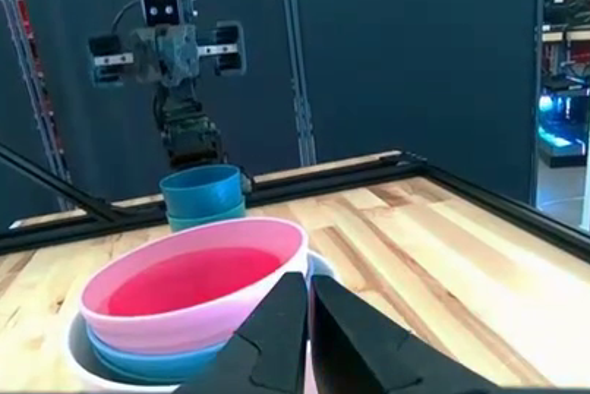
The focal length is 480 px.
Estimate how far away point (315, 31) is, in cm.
162.8
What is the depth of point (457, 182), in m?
0.726
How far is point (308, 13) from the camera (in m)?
1.609
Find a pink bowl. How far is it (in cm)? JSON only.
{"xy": [177, 292], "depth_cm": 37.6}
